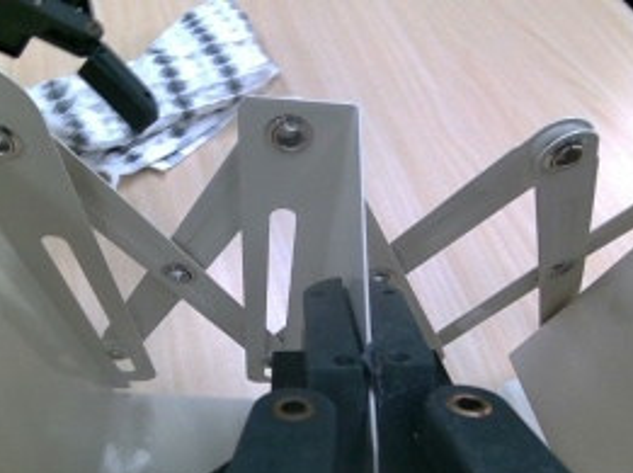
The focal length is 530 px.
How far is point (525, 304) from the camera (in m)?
0.301
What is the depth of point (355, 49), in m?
0.409
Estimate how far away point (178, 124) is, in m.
0.340
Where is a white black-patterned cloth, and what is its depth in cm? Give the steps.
Location: (202, 66)
Edge pixels: (140, 56), (188, 151)
Size in pixels = √((188 - 140)² + (151 - 56)²) = 106 px
Physical size ≈ 6.9 cm
Distance from the camera = focal length × physical size / size in pixels = 530 × 6.9 / 106 = 34.5 cm
